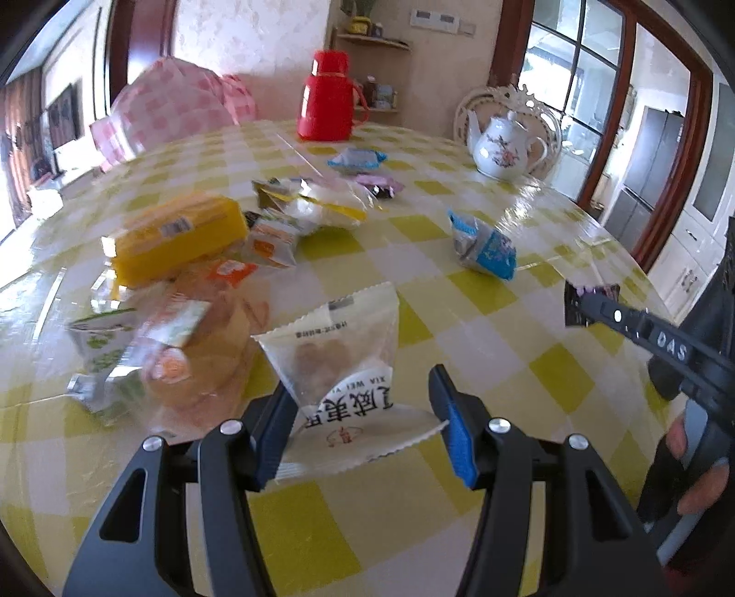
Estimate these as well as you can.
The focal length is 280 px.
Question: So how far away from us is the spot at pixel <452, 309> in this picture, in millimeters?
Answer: 223 mm

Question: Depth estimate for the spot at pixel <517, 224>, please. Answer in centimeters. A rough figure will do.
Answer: 38 cm

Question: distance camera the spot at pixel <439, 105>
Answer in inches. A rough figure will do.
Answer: 45 in

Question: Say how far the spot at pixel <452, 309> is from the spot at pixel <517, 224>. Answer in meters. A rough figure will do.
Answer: 0.26 m

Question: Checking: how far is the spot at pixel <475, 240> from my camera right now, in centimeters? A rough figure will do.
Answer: 25 cm

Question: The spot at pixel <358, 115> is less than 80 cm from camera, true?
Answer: No

